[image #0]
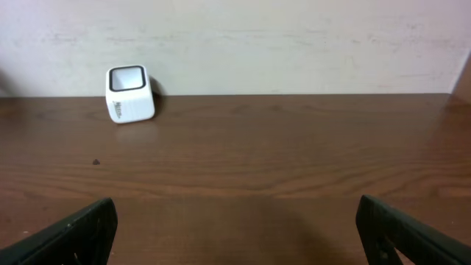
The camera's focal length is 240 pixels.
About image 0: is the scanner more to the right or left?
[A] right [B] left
B
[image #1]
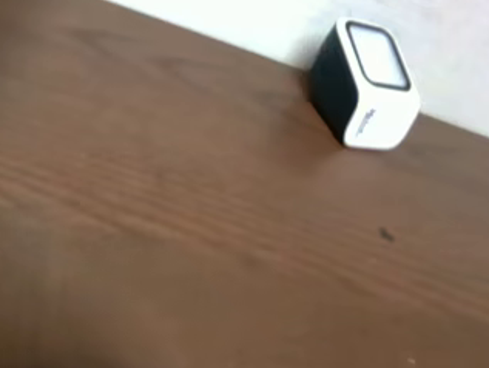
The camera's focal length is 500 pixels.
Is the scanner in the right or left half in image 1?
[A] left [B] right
B
